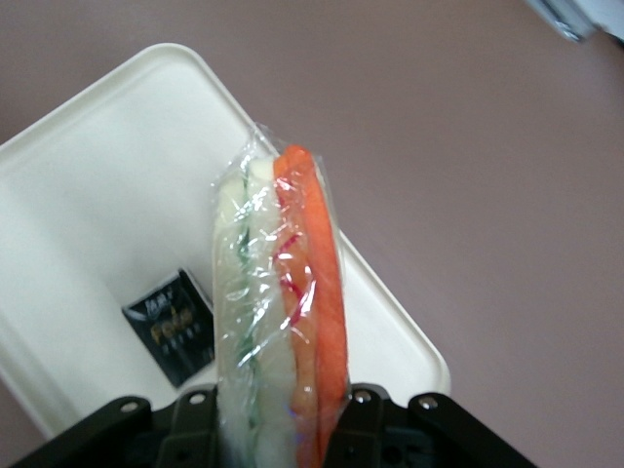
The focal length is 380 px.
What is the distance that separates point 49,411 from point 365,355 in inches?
9.67

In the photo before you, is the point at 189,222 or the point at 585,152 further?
the point at 585,152

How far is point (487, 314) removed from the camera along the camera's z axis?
1.063 ft

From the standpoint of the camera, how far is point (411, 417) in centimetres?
10.0

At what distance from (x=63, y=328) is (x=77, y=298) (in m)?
0.024

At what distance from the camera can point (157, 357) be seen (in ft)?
0.893

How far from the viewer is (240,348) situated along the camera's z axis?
131mm

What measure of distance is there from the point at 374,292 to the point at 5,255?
29.7 cm

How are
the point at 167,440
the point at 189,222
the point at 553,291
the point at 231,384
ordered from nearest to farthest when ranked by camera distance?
the point at 167,440 < the point at 231,384 < the point at 189,222 < the point at 553,291

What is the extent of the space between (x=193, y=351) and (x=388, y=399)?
0.660 feet

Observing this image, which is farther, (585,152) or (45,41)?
(585,152)

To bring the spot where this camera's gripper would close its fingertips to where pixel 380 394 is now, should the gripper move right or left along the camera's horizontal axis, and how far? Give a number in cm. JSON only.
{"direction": "right", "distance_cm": 2.9}

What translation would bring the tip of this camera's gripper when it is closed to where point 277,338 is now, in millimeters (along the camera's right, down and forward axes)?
(-4, -17, -24)

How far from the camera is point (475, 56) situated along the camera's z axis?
34.8 centimetres

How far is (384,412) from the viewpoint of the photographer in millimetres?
107

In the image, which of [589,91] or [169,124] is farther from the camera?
[589,91]

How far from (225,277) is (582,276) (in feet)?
1.100

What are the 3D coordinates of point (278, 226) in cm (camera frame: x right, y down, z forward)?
(-1.5, -0.3, 14.8)

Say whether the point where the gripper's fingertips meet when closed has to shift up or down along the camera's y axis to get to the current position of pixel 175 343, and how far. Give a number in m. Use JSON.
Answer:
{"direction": "down", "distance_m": 0.027}

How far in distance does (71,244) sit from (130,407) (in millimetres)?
246

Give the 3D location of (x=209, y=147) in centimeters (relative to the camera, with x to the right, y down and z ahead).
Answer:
(-9.1, -7.4, 31.8)

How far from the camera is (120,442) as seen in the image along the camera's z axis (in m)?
0.093

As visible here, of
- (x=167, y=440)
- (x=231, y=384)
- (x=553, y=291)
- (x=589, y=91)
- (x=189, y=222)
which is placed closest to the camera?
(x=167, y=440)

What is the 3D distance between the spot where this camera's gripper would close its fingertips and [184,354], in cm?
15.1

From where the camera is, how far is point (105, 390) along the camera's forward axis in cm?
28.9

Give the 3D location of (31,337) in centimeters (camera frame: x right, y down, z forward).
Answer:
(-21.9, 8.0, 28.7)

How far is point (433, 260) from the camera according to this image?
1.066 ft
